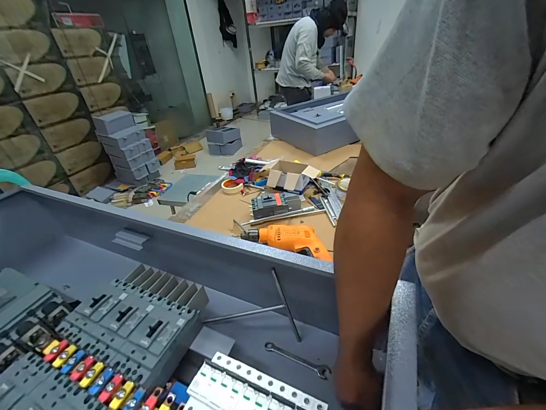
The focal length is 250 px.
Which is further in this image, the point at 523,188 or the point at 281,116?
the point at 281,116

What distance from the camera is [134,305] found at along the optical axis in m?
0.47

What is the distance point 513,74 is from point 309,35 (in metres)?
2.22

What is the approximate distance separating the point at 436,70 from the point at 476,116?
0.04m

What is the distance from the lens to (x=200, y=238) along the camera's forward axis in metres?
0.50

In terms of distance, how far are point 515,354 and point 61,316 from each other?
78.7 centimetres

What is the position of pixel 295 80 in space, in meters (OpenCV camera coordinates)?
(0.197, -1.111, 2.229)

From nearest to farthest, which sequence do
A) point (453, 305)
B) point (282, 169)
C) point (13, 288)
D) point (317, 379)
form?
point (453, 305) → point (317, 379) → point (13, 288) → point (282, 169)

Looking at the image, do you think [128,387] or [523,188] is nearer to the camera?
[523,188]

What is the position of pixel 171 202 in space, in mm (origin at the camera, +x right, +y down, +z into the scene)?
(-662, -15, 1626)

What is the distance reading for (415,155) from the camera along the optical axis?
20.3cm

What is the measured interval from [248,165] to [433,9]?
1029 mm

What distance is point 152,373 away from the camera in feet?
1.24

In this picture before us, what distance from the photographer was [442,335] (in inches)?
17.64

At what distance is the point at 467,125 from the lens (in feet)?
0.58

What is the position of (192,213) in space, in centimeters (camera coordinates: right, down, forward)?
(-32.4, 3.3, 100.5)

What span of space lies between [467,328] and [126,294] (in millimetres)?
568

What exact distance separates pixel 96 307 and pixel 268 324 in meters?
0.35

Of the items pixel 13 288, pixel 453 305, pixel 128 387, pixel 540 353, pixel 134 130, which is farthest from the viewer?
pixel 134 130

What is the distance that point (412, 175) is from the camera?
217mm

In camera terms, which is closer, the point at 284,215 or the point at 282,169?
the point at 284,215

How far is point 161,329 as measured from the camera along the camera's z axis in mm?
420

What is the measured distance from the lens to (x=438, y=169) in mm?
206
